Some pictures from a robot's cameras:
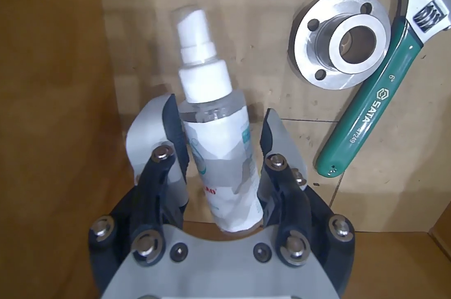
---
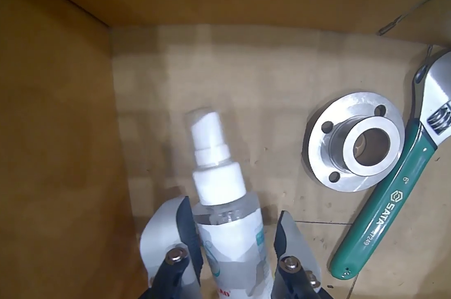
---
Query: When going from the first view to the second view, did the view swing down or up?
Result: up
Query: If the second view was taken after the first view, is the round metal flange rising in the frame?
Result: no
